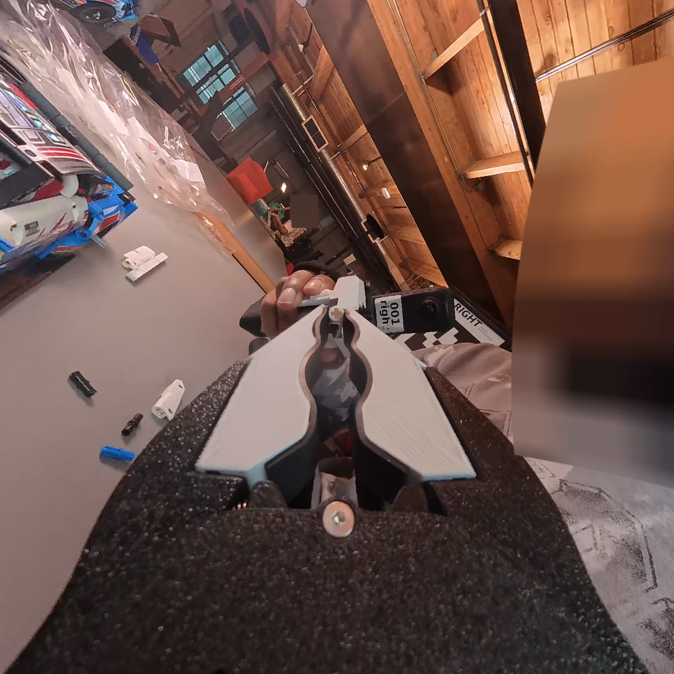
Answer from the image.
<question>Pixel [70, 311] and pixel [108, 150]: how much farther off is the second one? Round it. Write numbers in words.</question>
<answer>nine inches</answer>
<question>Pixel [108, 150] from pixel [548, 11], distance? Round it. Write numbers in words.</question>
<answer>one hundred thirty-five inches</answer>
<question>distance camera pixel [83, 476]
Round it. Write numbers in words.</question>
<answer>five inches</answer>
